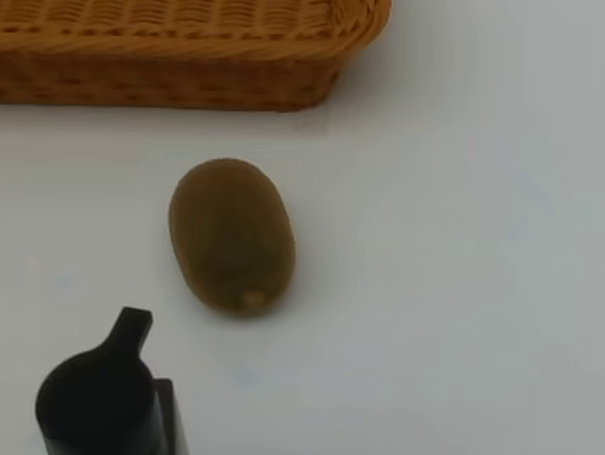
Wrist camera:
**Question:** Find the depth of the kiwi. Reply in plain English. If it isn't there, say "can't see it".
**Answer:** Estimated at 18 in.

**Question:** Find the distance between the orange basket near (117, 67) and the camera. Reply in plain English. If it isn't there, say "can't see it".
**Answer:** Close to 21 in.

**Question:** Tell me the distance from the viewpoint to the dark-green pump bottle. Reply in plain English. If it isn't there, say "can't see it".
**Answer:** can't see it

